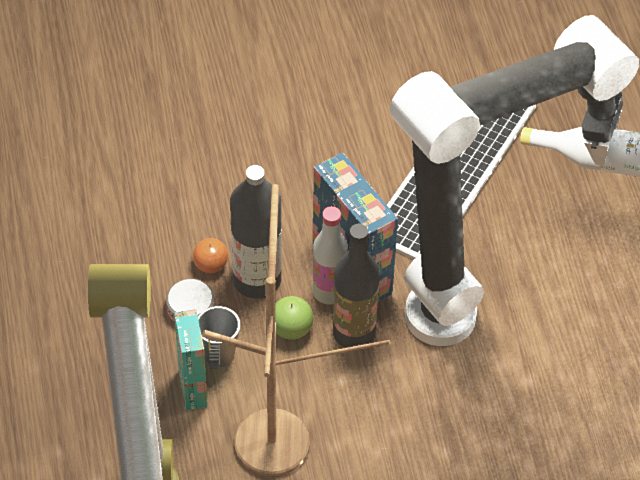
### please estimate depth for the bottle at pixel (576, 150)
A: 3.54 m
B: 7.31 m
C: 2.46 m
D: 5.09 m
A

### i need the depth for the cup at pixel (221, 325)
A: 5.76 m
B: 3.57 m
B

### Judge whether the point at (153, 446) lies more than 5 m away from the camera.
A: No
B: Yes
A

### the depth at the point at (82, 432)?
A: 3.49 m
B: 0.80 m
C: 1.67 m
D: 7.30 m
A

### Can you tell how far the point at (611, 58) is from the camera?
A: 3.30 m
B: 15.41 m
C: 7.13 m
A

